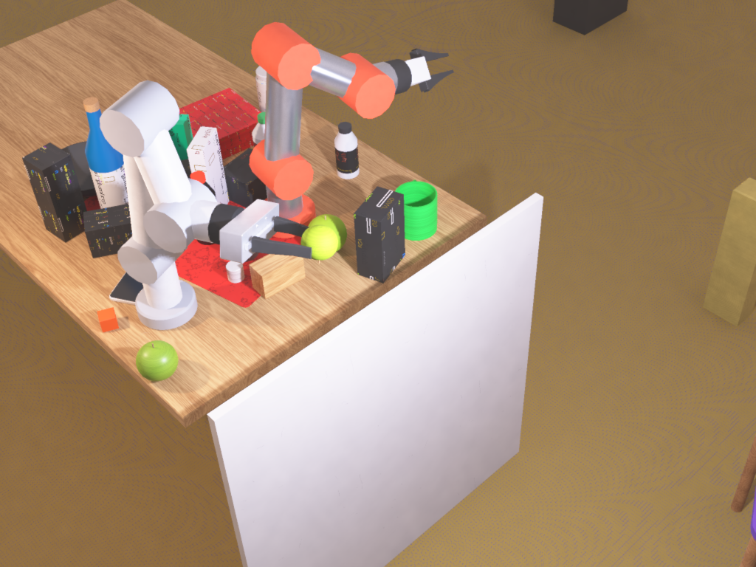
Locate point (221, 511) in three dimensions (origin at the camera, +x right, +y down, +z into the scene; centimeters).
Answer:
(-38.9, 56.7, 249.9)

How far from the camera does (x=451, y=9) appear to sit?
4335mm

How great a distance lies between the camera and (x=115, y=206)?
213.5 centimetres

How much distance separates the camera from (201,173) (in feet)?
6.75

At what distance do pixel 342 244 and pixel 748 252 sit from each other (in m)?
1.25

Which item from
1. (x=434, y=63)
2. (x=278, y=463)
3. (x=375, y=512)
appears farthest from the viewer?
(x=434, y=63)

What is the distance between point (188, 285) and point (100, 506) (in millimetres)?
823

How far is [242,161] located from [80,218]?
372 mm

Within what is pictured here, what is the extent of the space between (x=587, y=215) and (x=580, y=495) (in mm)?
1104

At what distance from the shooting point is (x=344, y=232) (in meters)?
2.08

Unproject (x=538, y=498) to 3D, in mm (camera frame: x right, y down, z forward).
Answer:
(398, 533, 2495)

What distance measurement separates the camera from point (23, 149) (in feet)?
7.98

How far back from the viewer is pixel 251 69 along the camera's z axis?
4030mm

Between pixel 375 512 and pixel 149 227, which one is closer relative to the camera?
pixel 149 227

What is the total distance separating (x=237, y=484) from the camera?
1775mm

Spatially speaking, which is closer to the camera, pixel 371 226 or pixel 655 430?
pixel 371 226

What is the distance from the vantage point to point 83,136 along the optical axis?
97.08 inches
